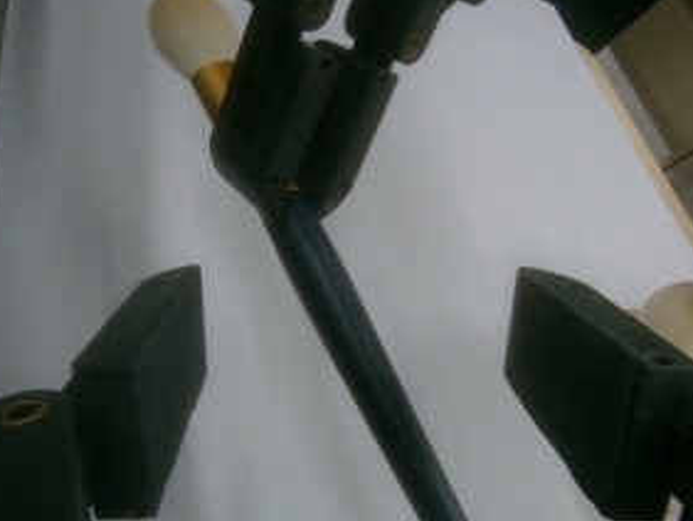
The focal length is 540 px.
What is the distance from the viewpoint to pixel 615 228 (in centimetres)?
40.2

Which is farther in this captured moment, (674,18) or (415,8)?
(674,18)

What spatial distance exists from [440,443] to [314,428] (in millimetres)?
58

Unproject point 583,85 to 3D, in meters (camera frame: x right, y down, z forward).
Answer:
(0.216, -0.161, 0.509)

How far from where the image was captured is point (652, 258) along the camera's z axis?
0.411m

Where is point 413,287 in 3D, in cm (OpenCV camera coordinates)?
(3.1, 1.3, 25.3)

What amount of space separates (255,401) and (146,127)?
0.387 ft

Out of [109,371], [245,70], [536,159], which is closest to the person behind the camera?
[109,371]

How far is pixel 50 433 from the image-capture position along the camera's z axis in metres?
0.058

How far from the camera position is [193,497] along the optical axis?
0.156 m

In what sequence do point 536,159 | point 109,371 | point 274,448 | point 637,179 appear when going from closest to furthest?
point 109,371 → point 274,448 → point 536,159 → point 637,179

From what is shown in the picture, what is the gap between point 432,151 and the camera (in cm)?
31.9

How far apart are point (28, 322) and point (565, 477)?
231 millimetres

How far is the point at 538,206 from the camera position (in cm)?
35.6

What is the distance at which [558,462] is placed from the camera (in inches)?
9.84

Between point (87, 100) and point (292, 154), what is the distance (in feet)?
0.430

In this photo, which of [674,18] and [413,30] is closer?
[413,30]

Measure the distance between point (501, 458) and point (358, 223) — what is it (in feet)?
0.396

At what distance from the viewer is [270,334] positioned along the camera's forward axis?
19.8 cm

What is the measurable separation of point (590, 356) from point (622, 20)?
141.4 centimetres

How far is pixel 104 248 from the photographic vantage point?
0.178 meters

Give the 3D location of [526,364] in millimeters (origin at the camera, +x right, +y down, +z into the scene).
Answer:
(33, 19, 100)

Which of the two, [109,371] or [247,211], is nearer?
[109,371]
